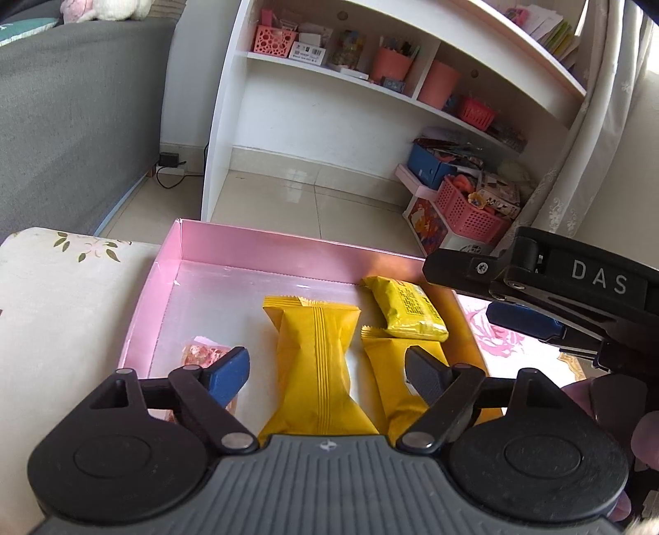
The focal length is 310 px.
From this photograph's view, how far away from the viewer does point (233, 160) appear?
3.268 feet

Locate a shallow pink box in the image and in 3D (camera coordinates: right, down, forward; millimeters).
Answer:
(231, 251), at (-82, -25, 256)

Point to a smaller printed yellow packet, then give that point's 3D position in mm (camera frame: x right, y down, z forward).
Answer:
(406, 309), at (65, 24, 243)

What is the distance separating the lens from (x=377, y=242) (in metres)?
0.980

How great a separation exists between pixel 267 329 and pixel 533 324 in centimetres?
19.0

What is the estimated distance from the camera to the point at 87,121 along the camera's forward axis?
379mm

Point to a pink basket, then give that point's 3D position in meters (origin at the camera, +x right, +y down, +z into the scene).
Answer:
(470,214), at (0.405, -0.185, 0.787)

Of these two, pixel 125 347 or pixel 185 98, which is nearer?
pixel 125 347

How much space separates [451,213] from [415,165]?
26.6 cm

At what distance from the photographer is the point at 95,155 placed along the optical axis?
0.456 metres

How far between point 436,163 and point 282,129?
1.731 ft

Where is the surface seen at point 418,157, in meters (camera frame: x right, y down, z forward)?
(0.327, -0.435, 0.998)

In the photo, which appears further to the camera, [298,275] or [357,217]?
[357,217]

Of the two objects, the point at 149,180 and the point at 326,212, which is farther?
the point at 326,212

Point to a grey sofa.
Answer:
(74,103)

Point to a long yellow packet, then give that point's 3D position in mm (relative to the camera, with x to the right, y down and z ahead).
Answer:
(317, 362), at (-5, 48, 174)

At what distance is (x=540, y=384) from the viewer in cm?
7.7

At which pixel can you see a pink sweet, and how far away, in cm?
(202,355), 17.4 cm

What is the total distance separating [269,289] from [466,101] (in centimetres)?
91.2

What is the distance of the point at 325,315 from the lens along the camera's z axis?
0.206 m

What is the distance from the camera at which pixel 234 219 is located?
83.7 cm

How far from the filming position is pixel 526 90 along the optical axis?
51.4 cm

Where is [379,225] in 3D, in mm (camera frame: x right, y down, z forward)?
(187, -193, 1059)
